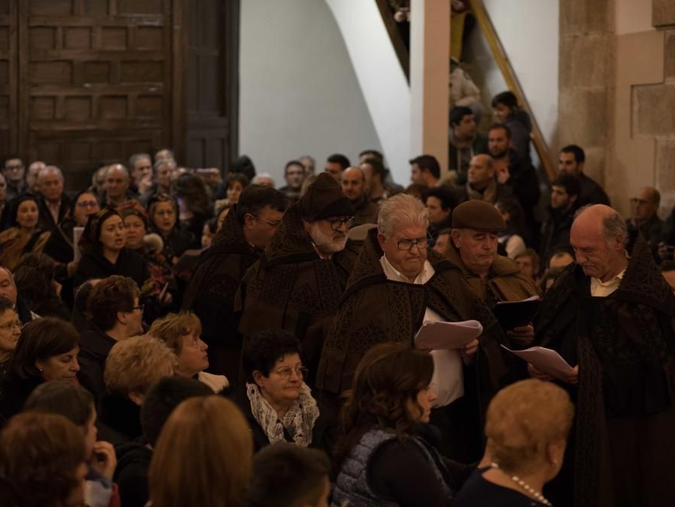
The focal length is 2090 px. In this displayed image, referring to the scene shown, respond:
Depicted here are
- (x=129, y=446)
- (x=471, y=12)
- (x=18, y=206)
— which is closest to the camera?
(x=129, y=446)

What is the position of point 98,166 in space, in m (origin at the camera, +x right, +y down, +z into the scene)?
(-2.77, -1.00, 24.26)

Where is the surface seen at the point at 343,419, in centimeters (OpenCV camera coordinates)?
(2, 54, 685)

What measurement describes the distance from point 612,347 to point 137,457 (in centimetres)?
256

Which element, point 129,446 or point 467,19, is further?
point 467,19

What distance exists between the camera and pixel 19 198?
15.9m

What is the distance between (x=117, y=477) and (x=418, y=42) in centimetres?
1348

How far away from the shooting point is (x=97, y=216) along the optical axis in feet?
42.7

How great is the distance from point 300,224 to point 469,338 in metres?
1.64

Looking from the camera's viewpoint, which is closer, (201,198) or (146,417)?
(146,417)

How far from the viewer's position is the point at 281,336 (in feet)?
26.4

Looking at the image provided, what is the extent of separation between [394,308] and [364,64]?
14271 mm

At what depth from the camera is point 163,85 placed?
2491cm

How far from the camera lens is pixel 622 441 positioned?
8.65 m

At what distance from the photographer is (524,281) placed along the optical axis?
33.8 feet

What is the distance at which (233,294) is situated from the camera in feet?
35.0

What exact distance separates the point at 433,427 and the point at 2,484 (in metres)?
2.27

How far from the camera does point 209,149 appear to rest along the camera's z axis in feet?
84.8

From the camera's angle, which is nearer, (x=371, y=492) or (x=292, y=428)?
(x=371, y=492)

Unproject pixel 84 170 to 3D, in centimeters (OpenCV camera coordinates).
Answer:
(-298, -98, 2467)

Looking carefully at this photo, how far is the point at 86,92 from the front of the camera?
24.5m

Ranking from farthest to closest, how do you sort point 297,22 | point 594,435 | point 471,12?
point 297,22 → point 471,12 → point 594,435

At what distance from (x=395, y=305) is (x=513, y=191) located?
31.6 feet
